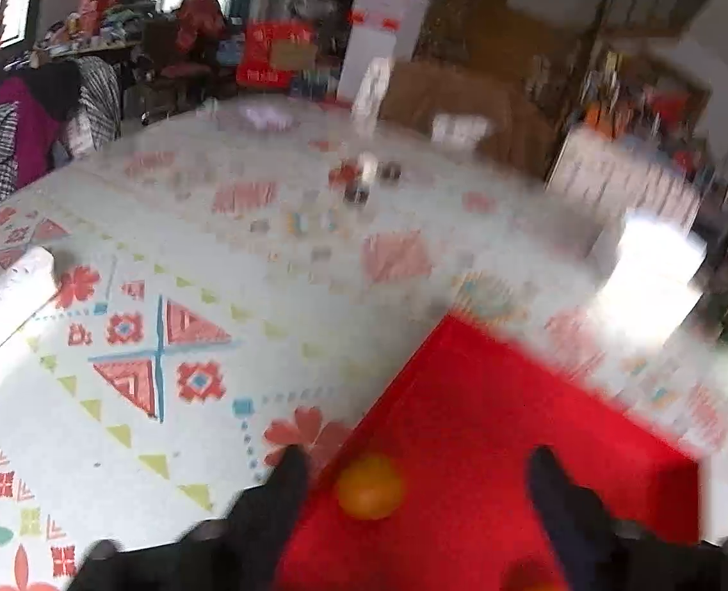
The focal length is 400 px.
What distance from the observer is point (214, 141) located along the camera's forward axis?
53.0 centimetres

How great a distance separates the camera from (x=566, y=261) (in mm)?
450

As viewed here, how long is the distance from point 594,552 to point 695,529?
8.36 inches

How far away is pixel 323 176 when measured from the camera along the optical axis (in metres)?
0.483

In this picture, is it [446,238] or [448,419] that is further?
[446,238]

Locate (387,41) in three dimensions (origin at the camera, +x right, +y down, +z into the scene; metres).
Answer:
(0.083, -1.635, 2.137)

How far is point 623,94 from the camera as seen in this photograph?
2.237m

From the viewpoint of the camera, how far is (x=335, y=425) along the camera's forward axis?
223 mm

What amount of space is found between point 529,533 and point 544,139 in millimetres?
871

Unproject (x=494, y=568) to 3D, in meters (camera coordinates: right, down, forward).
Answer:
(0.065, 0.142, 0.162)

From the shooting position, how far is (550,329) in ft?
1.098

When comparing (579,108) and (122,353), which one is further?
(579,108)

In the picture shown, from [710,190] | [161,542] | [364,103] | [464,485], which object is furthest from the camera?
[710,190]

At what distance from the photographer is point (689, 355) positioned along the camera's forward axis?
360mm

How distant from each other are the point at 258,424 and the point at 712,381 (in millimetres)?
499

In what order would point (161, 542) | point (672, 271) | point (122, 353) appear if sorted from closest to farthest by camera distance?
point (161, 542), point (122, 353), point (672, 271)

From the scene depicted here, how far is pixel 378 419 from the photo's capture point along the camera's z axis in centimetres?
21.5

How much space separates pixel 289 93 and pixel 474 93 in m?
1.943

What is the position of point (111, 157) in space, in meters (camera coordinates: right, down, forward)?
(-0.371, -0.211, 0.463)

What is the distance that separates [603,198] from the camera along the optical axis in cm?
80.3

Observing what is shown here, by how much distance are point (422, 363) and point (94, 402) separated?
221mm

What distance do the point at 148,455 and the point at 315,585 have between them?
0.375 feet
